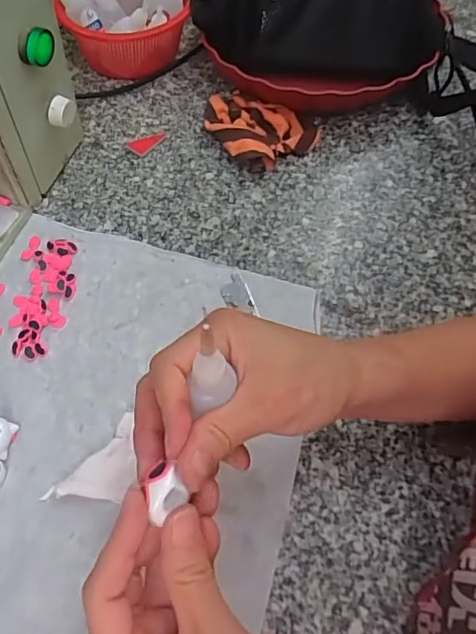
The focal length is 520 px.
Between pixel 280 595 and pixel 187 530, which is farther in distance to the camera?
pixel 280 595

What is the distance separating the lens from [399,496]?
1.260 ft

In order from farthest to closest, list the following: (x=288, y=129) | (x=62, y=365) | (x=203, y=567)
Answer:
1. (x=288, y=129)
2. (x=62, y=365)
3. (x=203, y=567)

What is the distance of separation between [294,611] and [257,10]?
50.9 centimetres

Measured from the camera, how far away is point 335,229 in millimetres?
473

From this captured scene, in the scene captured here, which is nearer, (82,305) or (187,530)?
(187,530)

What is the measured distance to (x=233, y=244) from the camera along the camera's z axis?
0.456 meters

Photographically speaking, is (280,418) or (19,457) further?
(19,457)

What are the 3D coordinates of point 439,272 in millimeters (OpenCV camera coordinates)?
(157, -42, 463)

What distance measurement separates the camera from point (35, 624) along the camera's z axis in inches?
12.64

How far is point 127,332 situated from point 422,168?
0.318m

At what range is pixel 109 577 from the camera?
219 mm

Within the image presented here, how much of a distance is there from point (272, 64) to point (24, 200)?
11.51 inches

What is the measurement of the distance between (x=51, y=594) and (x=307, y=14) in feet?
1.795

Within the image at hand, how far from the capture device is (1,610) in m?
0.321

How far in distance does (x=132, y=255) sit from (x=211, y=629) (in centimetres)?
29.5

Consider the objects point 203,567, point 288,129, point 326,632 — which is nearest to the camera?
point 203,567

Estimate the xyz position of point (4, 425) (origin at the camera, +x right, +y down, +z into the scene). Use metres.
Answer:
(-0.167, 0.075, 0.353)

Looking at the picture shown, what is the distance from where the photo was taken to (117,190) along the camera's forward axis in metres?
0.470

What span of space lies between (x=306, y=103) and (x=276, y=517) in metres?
0.366

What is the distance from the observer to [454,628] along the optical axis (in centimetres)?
27.9

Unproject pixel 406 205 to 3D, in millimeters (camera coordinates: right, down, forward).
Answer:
(143, -105, 491)

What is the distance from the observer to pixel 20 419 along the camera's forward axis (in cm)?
37.1
